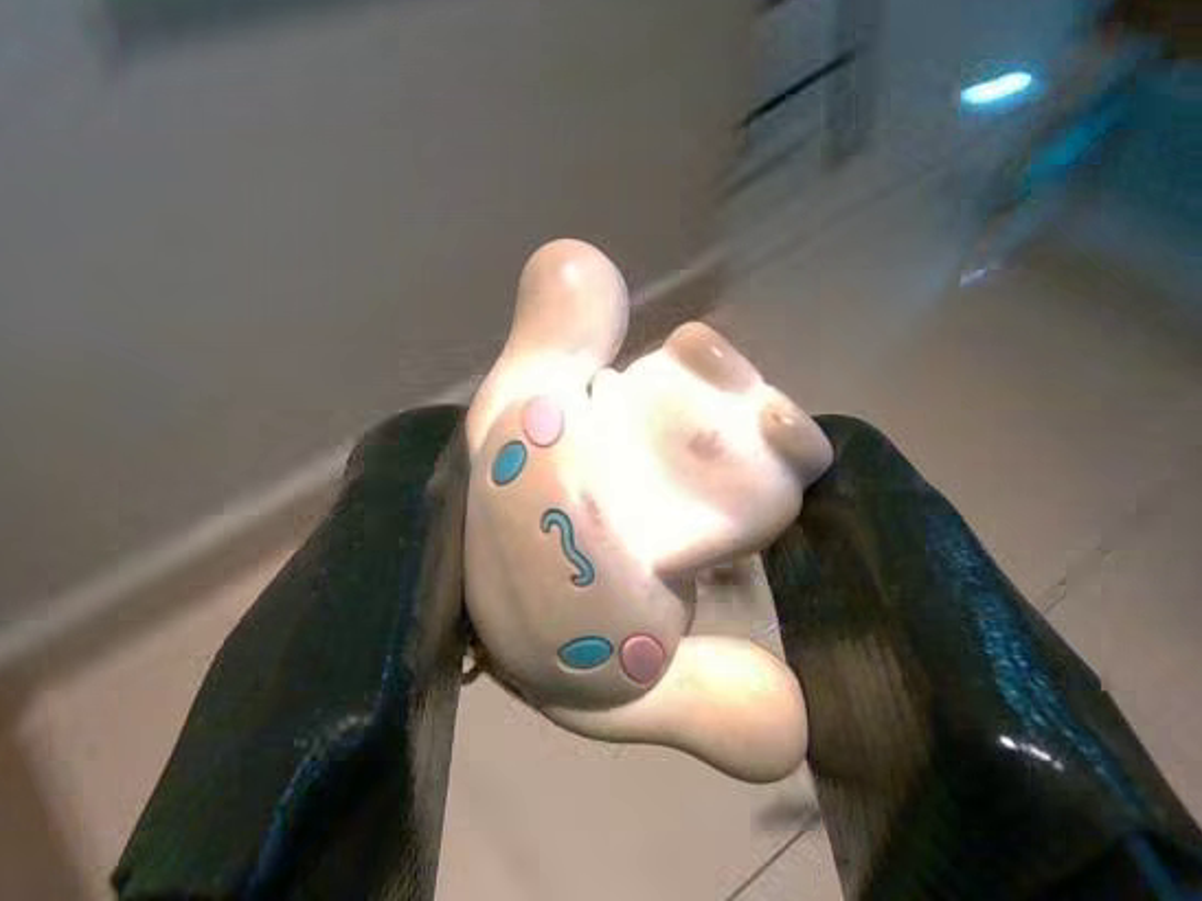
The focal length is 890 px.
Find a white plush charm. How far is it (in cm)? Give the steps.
Pixel: (619, 483)
Endpoints: (468, 494), (791, 521)
Size in the image = √((791 − 468)² + (521 − 494)²) = 324 px
Real size ≈ 3.1 cm
Distance = focal length × real size ÷ size in the image = 890 × 3.1 ÷ 324 = 8.5 cm
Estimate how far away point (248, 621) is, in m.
0.07
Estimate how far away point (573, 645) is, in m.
0.08
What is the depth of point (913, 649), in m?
0.06
